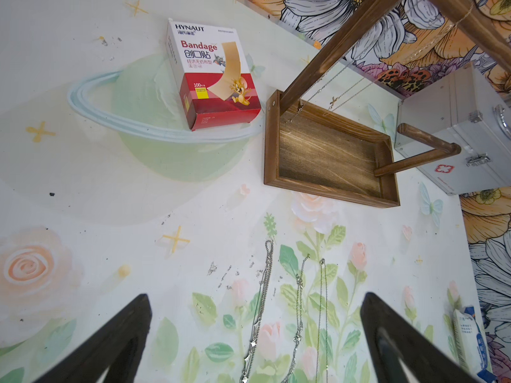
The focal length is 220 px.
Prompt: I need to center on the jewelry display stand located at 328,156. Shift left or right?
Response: right

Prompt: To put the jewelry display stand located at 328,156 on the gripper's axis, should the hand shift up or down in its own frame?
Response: down

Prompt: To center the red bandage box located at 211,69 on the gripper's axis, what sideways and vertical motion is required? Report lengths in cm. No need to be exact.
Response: 7 cm to the left, then 9 cm up

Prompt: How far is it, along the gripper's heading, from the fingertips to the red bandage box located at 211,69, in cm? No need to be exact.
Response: roughly 28 cm

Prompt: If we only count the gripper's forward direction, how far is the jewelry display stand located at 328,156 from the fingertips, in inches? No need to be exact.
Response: roughly 14 in

